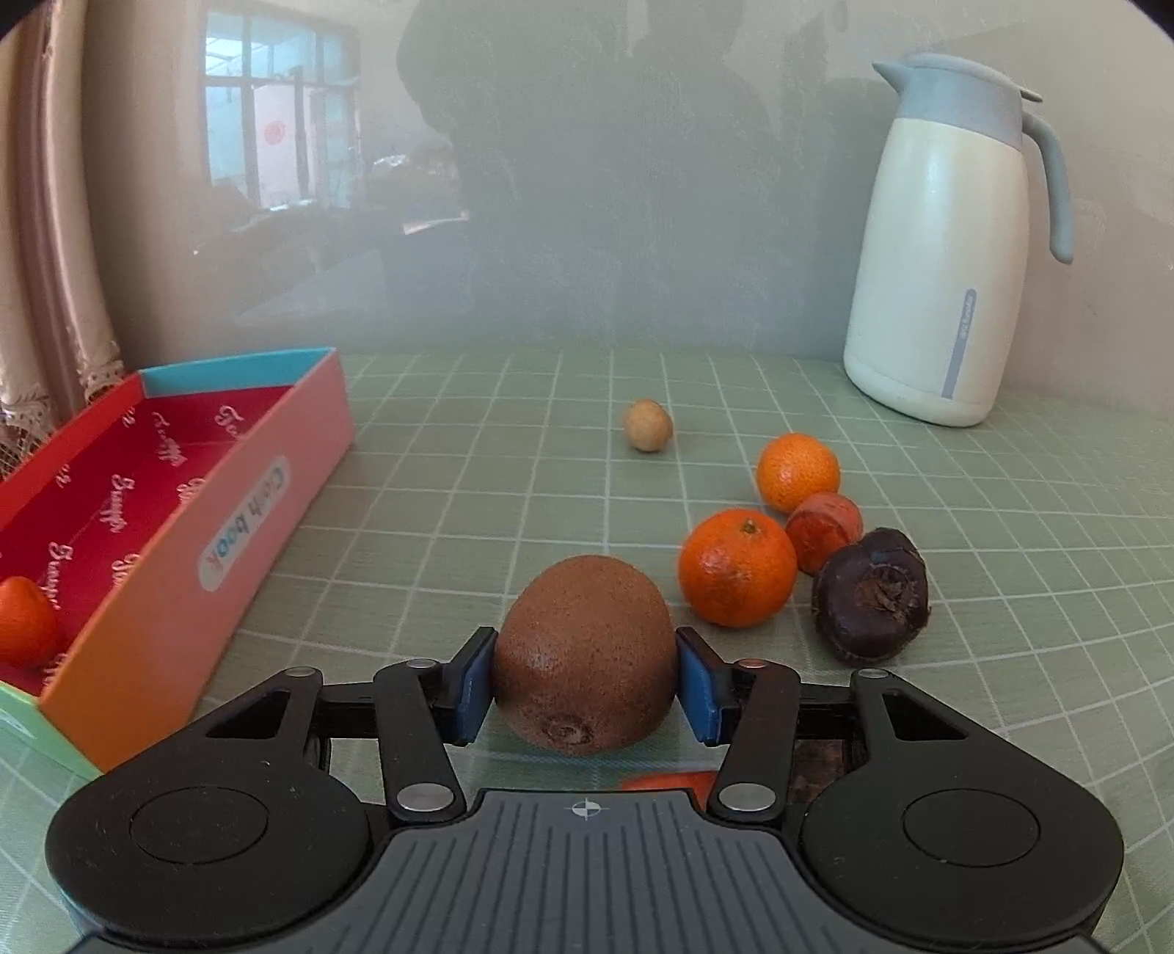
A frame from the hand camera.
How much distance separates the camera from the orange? 172 mm
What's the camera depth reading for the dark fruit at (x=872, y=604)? 168 mm
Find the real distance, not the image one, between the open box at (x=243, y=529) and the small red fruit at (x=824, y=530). 227 mm
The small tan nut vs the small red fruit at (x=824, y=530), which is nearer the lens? the small red fruit
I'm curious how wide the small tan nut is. 27 mm
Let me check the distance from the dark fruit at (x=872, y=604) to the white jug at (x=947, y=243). 257 mm
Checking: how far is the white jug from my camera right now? 261 mm
